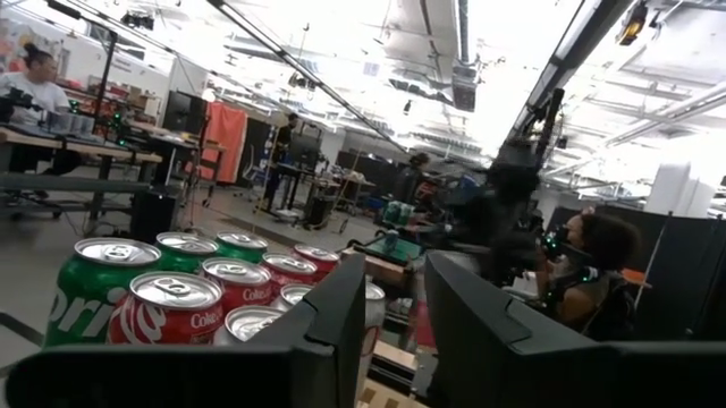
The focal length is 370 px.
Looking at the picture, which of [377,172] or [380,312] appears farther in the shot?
[377,172]

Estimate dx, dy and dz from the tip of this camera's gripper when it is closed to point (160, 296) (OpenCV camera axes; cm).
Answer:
(-13.2, 3.4, 10.8)

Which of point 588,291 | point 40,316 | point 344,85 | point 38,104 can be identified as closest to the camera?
point 588,291

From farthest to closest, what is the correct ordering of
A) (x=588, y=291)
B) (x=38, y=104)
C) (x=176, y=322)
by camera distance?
(x=38, y=104) → (x=588, y=291) → (x=176, y=322)

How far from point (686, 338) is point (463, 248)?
0.446 meters

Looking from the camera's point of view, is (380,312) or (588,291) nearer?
(380,312)

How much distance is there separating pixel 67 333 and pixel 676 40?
4.346 metres

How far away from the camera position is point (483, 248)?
1.601 ft

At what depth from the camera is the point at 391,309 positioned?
280.4 cm

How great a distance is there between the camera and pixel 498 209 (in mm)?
491

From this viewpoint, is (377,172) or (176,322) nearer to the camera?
(176,322)

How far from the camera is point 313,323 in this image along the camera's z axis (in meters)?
0.064

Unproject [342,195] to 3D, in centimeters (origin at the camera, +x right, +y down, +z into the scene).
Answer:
(-36.3, -18.1, 574.1)

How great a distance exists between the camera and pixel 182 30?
17.388 feet

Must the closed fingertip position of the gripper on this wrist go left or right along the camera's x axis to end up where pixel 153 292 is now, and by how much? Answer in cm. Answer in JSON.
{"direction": "left", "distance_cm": 13.7}

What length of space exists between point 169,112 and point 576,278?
4.163 meters

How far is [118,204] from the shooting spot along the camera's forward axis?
346.9 cm

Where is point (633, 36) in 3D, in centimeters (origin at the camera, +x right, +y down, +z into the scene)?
(211.0, -134.0, 285.6)

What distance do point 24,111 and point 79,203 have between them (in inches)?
34.01

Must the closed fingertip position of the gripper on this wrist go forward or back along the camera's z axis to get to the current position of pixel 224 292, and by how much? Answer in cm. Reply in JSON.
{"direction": "forward", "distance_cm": 16.1}

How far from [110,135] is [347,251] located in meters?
2.872

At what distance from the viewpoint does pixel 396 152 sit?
5800 millimetres

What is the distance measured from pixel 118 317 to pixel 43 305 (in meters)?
2.592

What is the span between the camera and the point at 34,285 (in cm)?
226.4

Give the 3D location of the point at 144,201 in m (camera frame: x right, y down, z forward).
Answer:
(-1.913, -0.052, 3.163)

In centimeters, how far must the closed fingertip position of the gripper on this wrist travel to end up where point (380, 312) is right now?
23.8

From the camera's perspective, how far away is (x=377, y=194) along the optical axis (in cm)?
576.1
